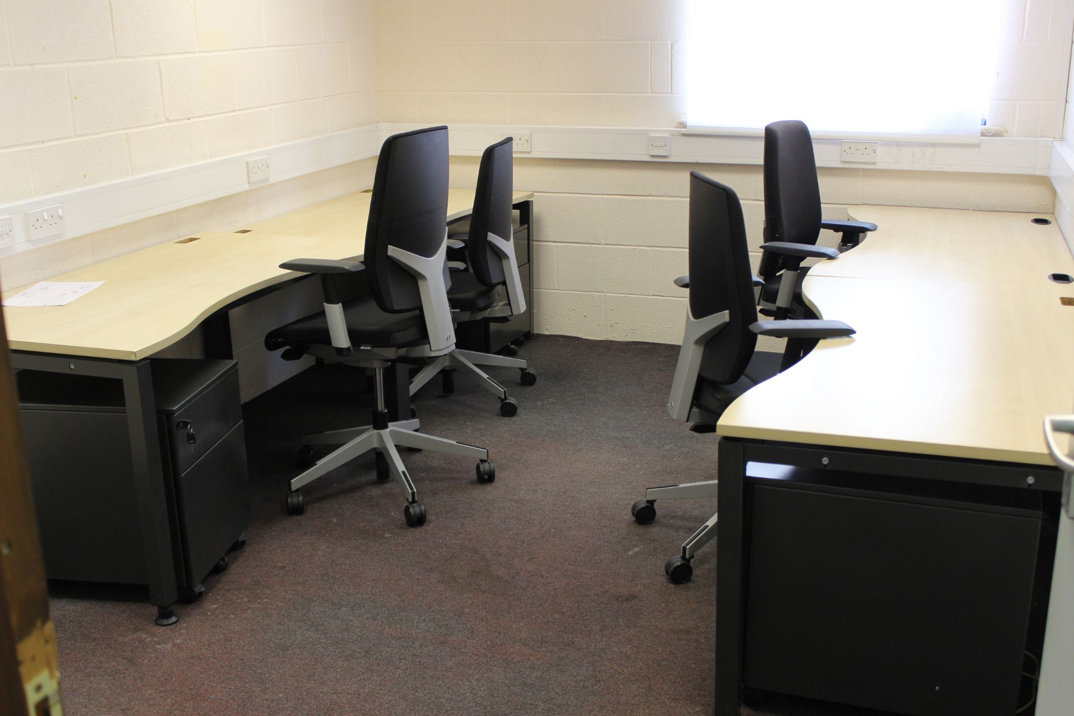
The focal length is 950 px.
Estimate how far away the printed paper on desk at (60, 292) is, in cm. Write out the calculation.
Edge pixels: (4, 304), (103, 281)
Real size: about 28.9 cm
Size in the image = sqrt((103 - 4)^2 + (304 - 281)^2) = 102 px
Distance from the camera = focal length * real size / size in the image = 950 * 28.9 / 102 = 269.2 cm
